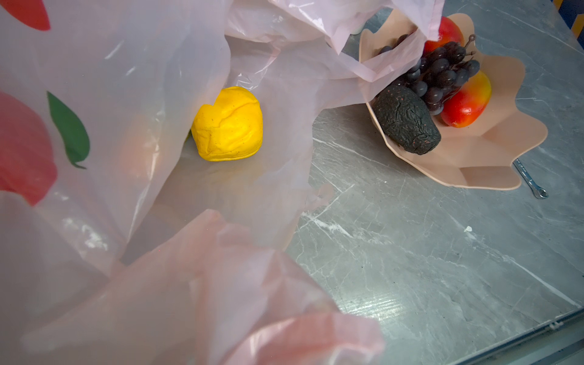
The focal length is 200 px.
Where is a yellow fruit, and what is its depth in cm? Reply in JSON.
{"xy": [228, 124], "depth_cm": 19.9}
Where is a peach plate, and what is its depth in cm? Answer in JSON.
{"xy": [473, 156], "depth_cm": 28.8}
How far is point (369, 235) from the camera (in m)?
0.254
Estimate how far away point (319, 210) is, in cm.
25.2
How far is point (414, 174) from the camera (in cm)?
28.9
